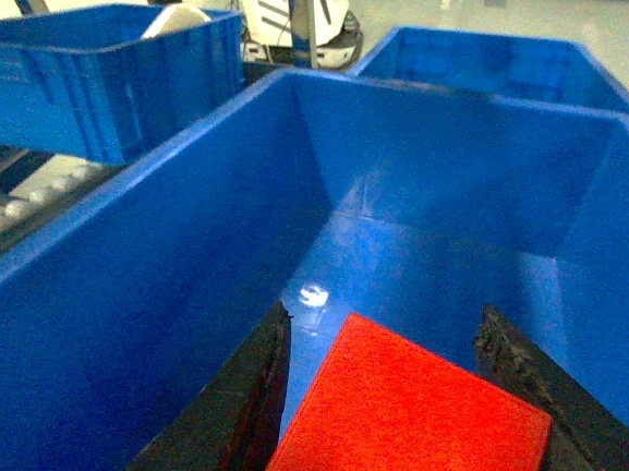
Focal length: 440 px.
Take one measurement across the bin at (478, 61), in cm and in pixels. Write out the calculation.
True size ≈ 34.2 cm
Edge pixels: (378, 44), (623, 86)
Apparent size = √((623 − 378)² + (86 − 44)²) = 249 px
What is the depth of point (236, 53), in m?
0.873
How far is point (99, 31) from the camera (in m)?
0.886
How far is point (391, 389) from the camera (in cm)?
7.3
